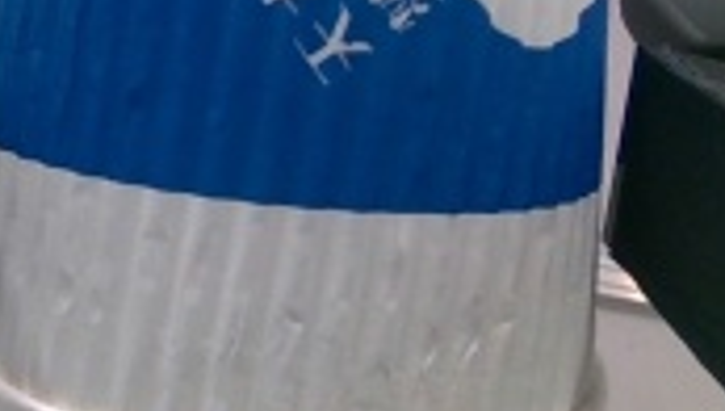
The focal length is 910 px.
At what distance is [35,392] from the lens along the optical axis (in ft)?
0.264

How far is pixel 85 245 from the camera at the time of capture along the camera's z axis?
3.06 inches

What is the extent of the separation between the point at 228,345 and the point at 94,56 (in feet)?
0.089

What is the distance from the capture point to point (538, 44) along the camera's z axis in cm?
8.3

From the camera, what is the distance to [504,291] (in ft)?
0.282

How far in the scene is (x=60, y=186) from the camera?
7.8cm

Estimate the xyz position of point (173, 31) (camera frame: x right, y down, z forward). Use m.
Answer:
(-0.016, -0.015, 0.075)

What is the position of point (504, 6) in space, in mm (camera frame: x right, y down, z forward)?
(12, -17, 80)

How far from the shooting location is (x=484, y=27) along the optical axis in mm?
80

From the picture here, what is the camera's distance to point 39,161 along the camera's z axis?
78 mm

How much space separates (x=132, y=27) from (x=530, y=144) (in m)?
0.036

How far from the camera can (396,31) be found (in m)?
0.077

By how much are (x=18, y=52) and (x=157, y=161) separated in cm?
1.7

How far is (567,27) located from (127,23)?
0.128 feet

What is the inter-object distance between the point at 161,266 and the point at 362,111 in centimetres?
2.2

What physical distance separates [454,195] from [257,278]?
0.019 meters

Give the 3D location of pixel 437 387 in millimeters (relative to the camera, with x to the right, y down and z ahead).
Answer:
(6, 15, 84)

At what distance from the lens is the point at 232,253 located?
0.077 meters
